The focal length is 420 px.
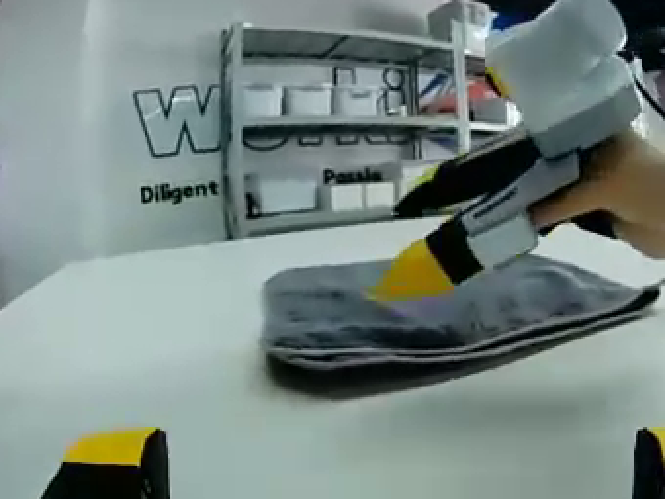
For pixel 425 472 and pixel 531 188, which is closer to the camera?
pixel 425 472

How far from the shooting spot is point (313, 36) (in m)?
2.320

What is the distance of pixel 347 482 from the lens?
0.165 meters

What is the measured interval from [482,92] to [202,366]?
377.2cm

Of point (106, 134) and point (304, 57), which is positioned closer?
point (106, 134)

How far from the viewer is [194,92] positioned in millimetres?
2543

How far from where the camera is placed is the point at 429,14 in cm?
293.7

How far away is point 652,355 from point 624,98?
18.9cm

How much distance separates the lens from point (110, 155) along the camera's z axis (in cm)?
235.6

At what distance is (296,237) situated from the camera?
103.8cm

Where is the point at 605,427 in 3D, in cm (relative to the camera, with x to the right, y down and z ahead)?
(13.7, 9.3, 16.5)

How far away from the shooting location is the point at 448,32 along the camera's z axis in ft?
9.052

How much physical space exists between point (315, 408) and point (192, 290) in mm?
368

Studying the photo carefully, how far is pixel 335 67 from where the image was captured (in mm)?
2895

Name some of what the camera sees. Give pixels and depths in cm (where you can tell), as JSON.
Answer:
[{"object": "folded grey towel", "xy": [439, 319]}, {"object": "white table", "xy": [353, 470], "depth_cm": 17.3}]

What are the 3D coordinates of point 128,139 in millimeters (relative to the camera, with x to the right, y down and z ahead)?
(-1349, -697, 2399)

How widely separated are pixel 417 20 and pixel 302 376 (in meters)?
3.578

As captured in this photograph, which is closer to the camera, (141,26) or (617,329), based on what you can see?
(617,329)
